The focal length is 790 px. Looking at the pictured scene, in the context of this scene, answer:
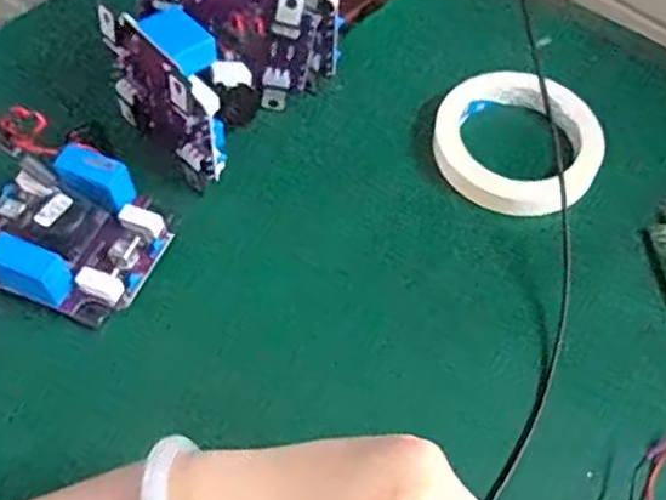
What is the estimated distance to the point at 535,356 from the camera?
419 mm

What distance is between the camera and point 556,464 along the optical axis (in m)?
0.386

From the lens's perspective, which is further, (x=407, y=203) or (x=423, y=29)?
(x=423, y=29)

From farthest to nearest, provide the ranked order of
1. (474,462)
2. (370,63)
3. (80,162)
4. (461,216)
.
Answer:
(370,63) > (461,216) > (80,162) > (474,462)

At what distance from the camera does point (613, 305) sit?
441mm

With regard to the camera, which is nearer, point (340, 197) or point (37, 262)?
point (37, 262)

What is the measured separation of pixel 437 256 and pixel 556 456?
0.140 m

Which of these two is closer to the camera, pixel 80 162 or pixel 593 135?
pixel 80 162

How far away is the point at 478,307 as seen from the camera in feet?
1.480

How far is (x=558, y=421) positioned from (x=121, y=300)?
0.238m

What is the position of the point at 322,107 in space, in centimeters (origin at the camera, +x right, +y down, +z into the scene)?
(-0.7, -9.2, 51.4)

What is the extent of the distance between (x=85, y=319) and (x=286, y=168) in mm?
153

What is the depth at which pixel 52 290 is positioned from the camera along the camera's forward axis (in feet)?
1.379

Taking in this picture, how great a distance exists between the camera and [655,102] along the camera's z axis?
54.7cm

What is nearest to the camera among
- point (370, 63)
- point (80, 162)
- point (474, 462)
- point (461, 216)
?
point (474, 462)

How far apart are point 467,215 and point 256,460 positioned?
23.6cm

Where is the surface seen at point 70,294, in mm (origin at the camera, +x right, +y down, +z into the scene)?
(-138, 24, 423)

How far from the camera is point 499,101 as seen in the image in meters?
0.502

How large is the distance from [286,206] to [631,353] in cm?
21.9

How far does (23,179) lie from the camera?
1.493 feet

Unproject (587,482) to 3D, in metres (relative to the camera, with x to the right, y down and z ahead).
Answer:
(0.126, 0.115, 0.381)

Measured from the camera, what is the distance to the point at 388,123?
1.700 feet

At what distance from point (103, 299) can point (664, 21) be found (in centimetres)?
40.5
